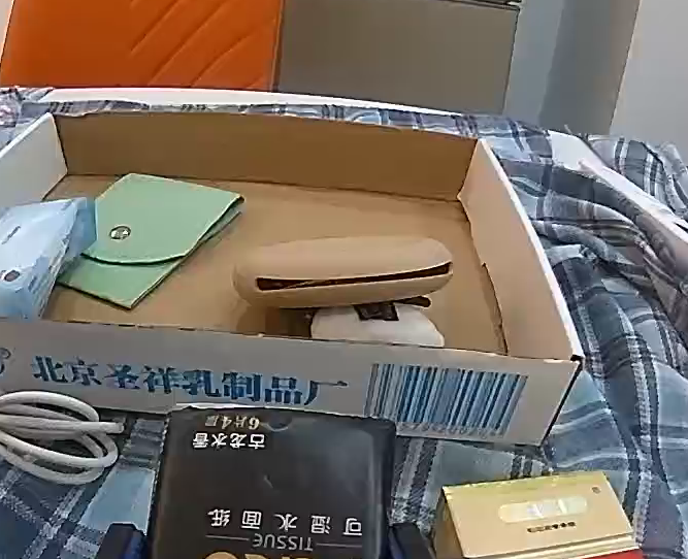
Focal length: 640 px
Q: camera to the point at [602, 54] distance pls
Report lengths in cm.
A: 123.0 cm
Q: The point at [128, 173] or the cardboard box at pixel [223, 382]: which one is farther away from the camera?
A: The point at [128, 173]
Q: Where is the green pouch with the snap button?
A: The green pouch is in the open cardboard box.
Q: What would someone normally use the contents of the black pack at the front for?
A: They are tissues, normally used for wiping the face or hands.
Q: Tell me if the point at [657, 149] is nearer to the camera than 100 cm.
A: Yes
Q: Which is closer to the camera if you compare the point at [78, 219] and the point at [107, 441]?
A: The point at [107, 441]
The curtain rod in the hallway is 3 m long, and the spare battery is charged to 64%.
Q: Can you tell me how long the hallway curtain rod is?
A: The hallway curtain rod is 3 m long.
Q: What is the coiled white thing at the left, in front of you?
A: It is a white cable.
